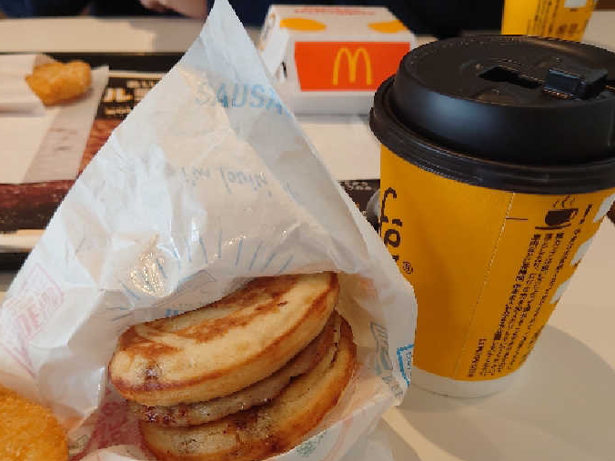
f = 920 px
The spot at 88,413 is more remote from the camera than the spot at 497,131 by 57 millimeters.
The pancake sandwich at 237,372 sits 342 millimeters from the camera.
The z-distance from the camera to the spot at 533,296 is 385 millimeters.
The distance from the camera to the spot at 182,378 is 342 millimeters.
The 3D distance between the pancake sandwich at 237,372 and the spot at 88,413 comes to 86 millimeters.
